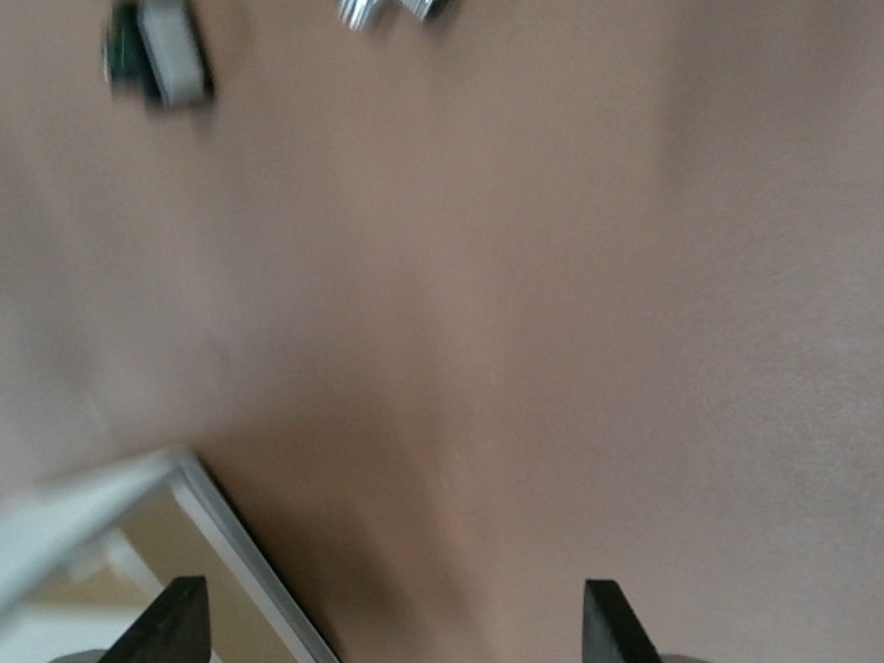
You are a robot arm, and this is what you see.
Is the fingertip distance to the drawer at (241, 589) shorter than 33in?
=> Yes.
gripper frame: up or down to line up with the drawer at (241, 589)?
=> Down.
